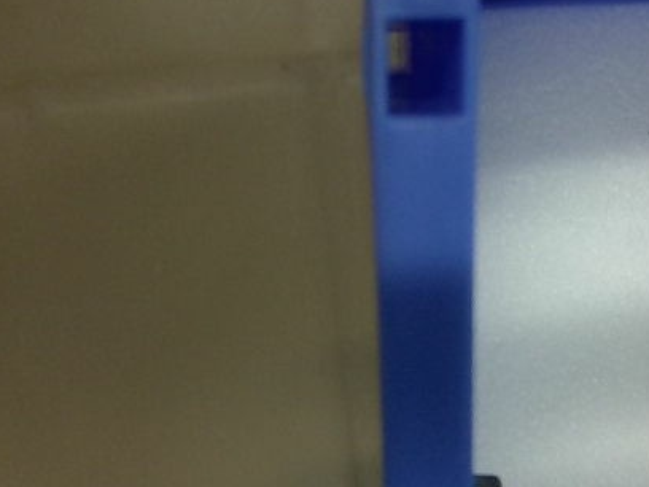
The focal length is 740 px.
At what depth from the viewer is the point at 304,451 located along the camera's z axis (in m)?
0.272

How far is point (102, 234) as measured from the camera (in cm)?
25.1

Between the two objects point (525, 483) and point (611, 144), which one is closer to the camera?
point (611, 144)

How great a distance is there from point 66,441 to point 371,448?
0.109 metres

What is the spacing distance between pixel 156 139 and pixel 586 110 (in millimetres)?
140

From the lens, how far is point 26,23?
235mm

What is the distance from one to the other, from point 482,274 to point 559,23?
87mm

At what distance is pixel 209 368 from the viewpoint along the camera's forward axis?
0.860 feet

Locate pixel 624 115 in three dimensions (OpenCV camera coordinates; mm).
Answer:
(100, -43, 238)

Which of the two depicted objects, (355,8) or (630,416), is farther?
(630,416)

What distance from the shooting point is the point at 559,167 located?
243 mm

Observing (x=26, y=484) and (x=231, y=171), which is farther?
(x=26, y=484)

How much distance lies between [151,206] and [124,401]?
0.235 feet

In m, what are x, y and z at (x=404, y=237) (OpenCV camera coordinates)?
(0.010, -0.001, 0.087)

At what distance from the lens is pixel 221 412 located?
267 mm

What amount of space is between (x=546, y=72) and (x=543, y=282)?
0.072m

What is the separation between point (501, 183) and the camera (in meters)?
0.244

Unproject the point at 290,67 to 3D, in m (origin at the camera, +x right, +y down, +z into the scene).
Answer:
(-0.011, -0.055, 0.235)

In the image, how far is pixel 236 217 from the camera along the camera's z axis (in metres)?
0.248

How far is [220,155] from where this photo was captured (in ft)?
0.796

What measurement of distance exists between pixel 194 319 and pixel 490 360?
105 mm
